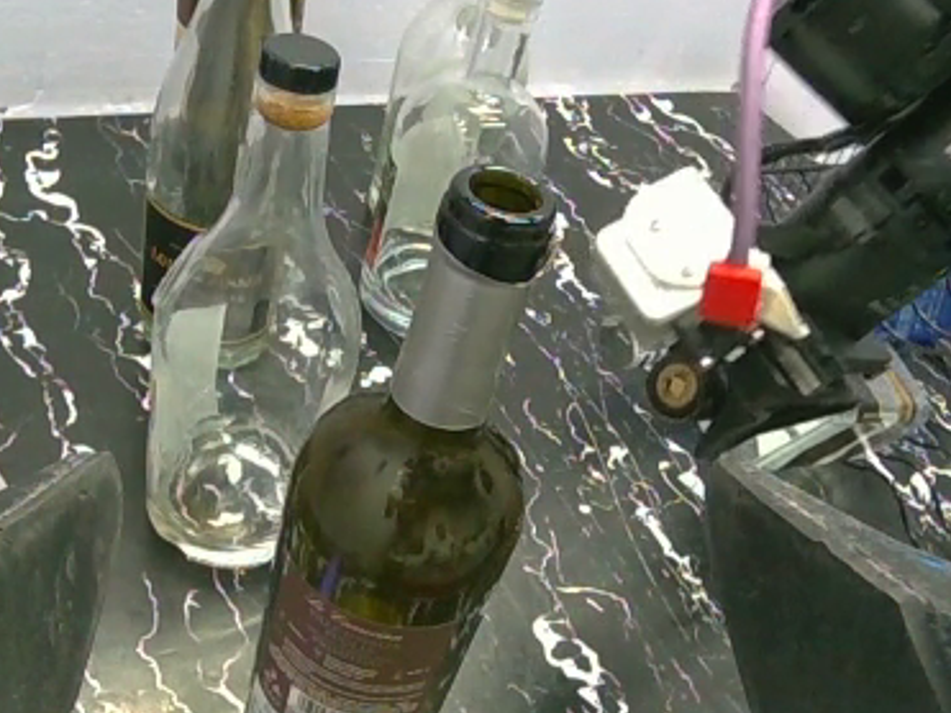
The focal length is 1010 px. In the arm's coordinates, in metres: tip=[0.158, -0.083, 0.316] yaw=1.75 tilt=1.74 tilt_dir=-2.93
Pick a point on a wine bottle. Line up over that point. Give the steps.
Wine bottle: pixel (247, 3)
Going straight down, the gripper lands: below the picture
Error right in the picture ≈ -0.063 m
Error up in the picture ≈ 0.357 m
Picture right, in the arm's axes = (cos(yaw), sin(yaw)) = (cos(1.75), sin(1.75)) = (-0.178, 0.984)
Picture up, in the arm's axes = (-sin(yaw), cos(yaw)) = (-0.984, -0.178)
Move = error right * picture right + error up * picture up = -0.063 * (-0.178, 0.984) + 0.357 * (-0.984, -0.178) = (-0.340, -0.126) m
New position = tip + move = (0.158, -0.083) + (-0.340, -0.126) = (-0.182, -0.209) m
Length of the move = sqrt((-0.340)^2 + (-0.126)^2) = 0.363 m
Already lined up (within 0.02 m)? 0.363 >= 0.02, so no
